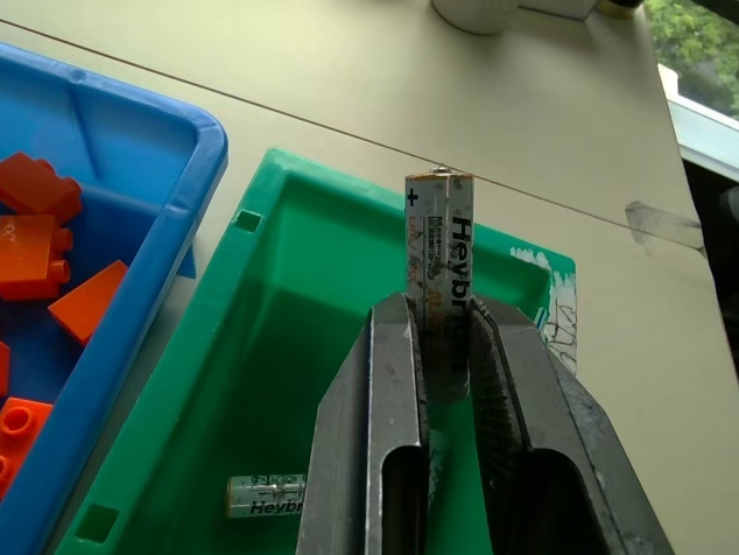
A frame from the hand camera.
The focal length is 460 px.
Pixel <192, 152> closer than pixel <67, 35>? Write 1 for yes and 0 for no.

1

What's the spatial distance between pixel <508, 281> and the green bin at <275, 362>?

107 millimeters

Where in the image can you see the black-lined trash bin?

I can't find the black-lined trash bin in this picture.

